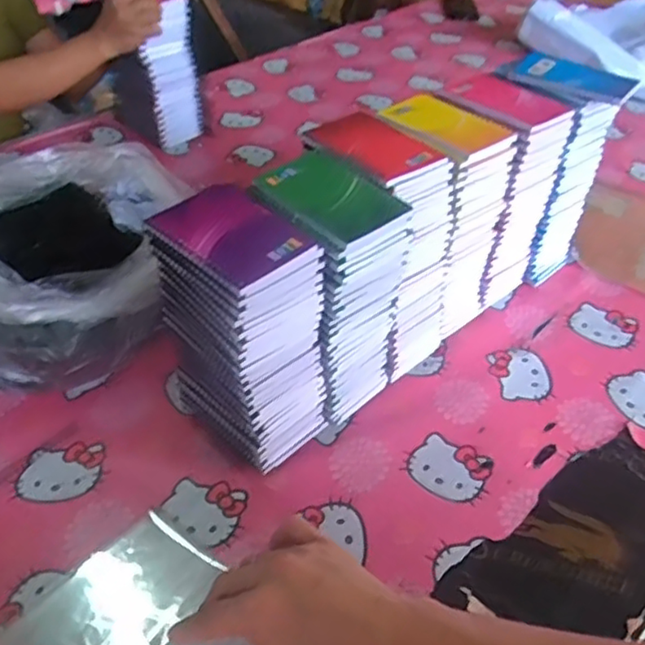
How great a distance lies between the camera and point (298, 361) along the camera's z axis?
23.75 inches

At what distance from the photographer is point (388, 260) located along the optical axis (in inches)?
23.16

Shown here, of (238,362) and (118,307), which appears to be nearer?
(238,362)

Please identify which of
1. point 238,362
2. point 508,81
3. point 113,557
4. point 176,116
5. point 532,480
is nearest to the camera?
point 238,362

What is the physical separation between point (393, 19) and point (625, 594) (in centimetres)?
149.8

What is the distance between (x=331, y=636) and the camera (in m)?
0.33

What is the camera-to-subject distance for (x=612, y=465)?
696 millimetres

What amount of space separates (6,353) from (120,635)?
0.32 m

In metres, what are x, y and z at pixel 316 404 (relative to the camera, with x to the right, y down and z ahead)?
(-0.006, 0.085, 0.670)

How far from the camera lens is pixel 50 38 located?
1.34 meters

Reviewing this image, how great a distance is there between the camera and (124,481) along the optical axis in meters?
0.67

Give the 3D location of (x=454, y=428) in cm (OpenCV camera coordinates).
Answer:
(14.9, 11.9, 72.6)

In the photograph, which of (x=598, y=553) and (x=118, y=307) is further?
(x=118, y=307)

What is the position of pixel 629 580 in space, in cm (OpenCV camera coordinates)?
(28.4, 23.8, 59.8)

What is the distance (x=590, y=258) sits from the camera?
44.13 inches

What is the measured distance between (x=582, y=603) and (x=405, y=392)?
0.936ft

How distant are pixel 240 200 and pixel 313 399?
0.22 m

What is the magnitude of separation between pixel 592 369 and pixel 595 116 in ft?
0.99

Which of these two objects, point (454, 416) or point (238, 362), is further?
point (454, 416)

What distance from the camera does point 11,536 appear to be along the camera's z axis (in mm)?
630

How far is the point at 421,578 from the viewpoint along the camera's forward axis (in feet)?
1.96

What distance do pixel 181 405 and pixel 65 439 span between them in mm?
129

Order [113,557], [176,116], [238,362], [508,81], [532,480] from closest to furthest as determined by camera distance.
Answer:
[238,362] → [113,557] → [532,480] → [508,81] → [176,116]
